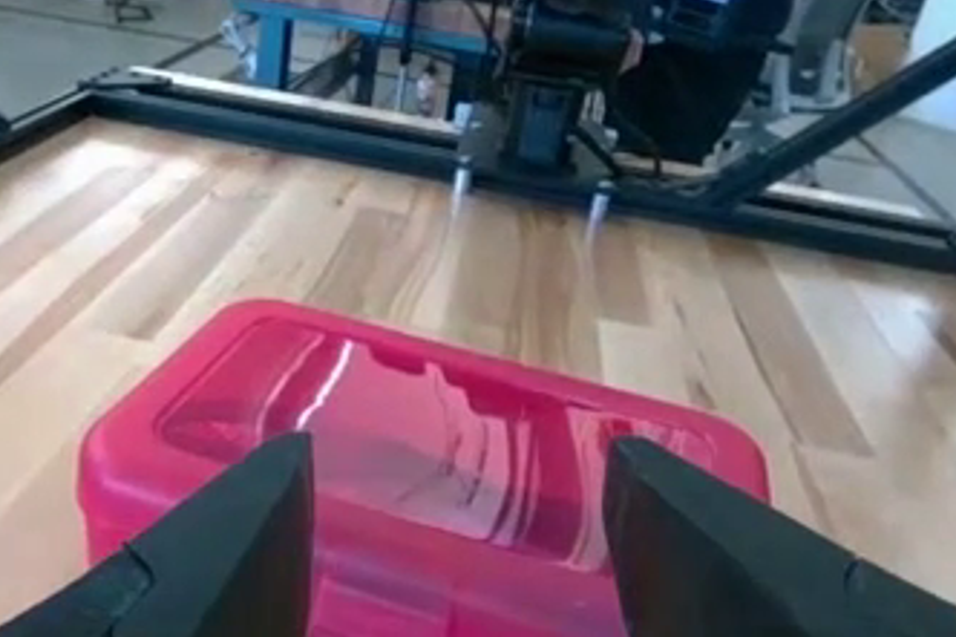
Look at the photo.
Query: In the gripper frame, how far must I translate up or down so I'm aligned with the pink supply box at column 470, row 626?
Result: down 10.8 cm
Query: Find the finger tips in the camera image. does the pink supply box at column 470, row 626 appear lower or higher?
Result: lower
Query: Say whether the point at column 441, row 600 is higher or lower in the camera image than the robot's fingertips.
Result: lower
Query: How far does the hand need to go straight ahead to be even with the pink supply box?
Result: 11.3 cm
